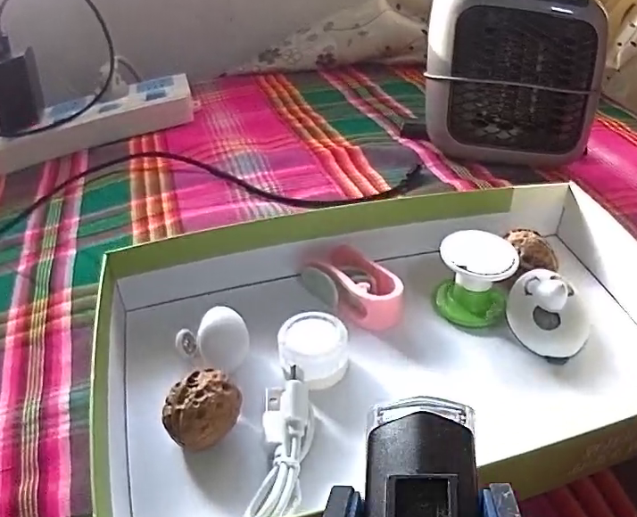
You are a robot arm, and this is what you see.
From this vantage point, how far off is the point at 516,110, in centimetres? Answer in JSON.
=> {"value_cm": 33.9}
Estimate how far from the lens the point at 442,154 is. [centimetres] Answer in JSON.
=> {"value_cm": 38.1}
Which one is more distant from the lens: the point at 429,413 or the point at 504,347? Answer in JSON.
=> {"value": "point at 504,347"}
Which is further into the scene, the point at 575,434 or the point at 25,51? Answer in JSON.
=> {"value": "point at 25,51"}
